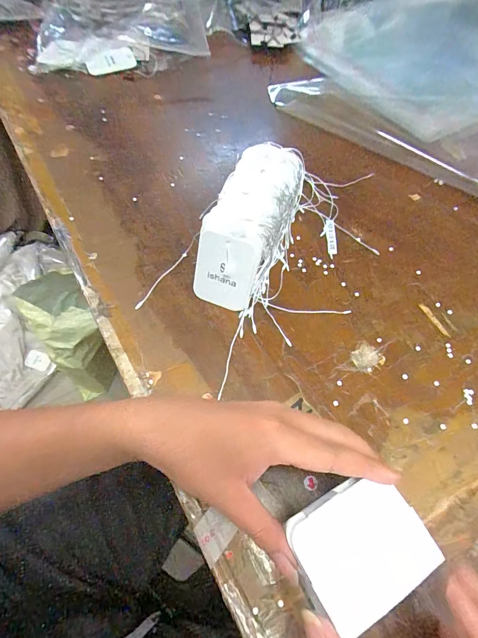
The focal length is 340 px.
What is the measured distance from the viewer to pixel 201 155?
45.2 cm

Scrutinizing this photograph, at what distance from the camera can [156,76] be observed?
0.497m

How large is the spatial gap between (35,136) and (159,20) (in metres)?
0.291

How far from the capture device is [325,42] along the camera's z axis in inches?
21.52

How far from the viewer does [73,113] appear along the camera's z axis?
1.451 ft

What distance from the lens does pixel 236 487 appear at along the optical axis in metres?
0.202

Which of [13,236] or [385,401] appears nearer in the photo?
[385,401]

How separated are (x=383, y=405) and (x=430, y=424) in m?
0.038

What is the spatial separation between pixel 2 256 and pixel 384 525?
1252 millimetres

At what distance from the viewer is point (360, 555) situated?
189 mm

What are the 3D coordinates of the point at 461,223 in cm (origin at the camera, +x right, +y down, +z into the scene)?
(25.0, -10.7, 38.6)

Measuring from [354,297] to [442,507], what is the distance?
0.181 meters

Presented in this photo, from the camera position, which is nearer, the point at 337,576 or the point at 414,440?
the point at 337,576

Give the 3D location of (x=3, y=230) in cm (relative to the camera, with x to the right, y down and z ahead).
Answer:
(-74.7, -28.1, 109.2)

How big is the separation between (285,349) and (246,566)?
0.526 ft

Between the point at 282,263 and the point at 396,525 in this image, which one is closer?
the point at 396,525

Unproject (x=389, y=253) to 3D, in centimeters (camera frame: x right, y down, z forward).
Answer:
(15.8, -6.9, 36.1)

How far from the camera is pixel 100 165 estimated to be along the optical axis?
40.3 cm

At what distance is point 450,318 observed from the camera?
1.069 feet

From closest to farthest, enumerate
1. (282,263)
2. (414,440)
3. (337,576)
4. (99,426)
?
(337,576) < (99,426) < (414,440) < (282,263)

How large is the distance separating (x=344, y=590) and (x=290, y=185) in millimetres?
313

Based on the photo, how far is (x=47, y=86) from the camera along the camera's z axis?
0.448m

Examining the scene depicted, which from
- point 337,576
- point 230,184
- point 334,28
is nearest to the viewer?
point 337,576
